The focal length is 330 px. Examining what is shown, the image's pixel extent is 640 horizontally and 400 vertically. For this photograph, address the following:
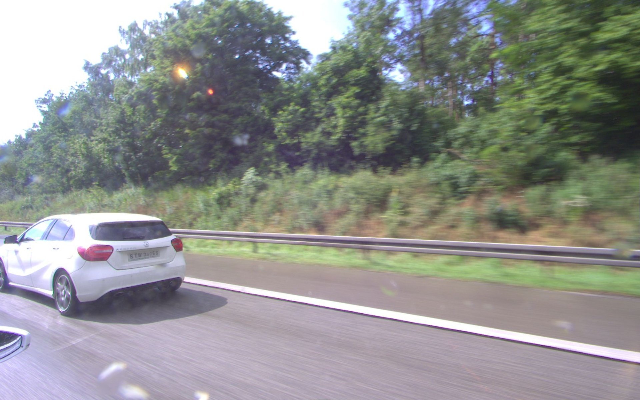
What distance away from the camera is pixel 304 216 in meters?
14.0

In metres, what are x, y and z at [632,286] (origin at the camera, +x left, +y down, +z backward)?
(-5.87, 1.44, -6.15)

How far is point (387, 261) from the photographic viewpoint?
9890mm

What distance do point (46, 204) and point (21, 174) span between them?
1889 cm

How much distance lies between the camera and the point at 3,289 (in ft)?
20.0

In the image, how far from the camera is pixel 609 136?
12.7 meters

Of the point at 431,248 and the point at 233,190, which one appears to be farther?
the point at 233,190

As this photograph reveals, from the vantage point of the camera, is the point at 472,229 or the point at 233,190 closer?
the point at 472,229

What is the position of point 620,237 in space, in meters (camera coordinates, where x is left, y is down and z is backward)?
(-7.77, 0.78, -8.46)

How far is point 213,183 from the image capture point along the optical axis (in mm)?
20891

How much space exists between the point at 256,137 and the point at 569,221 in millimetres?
17141

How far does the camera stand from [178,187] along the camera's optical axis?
21898 mm

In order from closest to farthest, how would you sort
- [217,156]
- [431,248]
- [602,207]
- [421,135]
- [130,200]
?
[431,248], [602,207], [421,135], [217,156], [130,200]

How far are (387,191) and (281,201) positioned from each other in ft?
16.9

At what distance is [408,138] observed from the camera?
15430mm

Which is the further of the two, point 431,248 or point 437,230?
point 437,230

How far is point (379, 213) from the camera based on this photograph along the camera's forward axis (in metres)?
12.6

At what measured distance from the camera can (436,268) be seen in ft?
26.4

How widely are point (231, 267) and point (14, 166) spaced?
54.3 metres

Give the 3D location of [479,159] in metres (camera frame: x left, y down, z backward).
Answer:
(-6.18, -1.73, -12.68)

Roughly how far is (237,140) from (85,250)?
16551 millimetres

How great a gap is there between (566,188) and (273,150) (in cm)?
1390

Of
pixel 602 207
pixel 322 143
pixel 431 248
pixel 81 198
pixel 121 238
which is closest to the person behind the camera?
pixel 121 238
